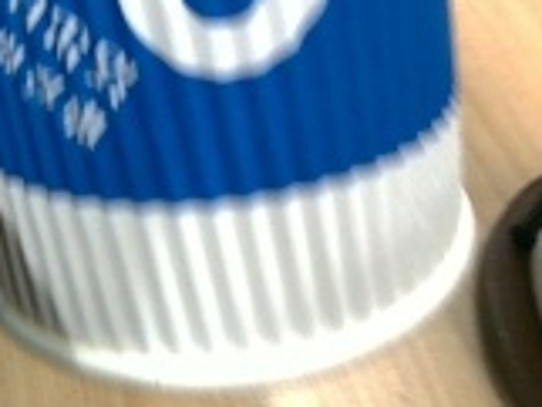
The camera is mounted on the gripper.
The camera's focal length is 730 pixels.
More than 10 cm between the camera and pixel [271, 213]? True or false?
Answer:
false
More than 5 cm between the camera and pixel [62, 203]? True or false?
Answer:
true
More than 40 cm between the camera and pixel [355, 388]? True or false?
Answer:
false
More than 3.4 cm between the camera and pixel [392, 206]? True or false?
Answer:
true
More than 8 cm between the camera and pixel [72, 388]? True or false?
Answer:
true
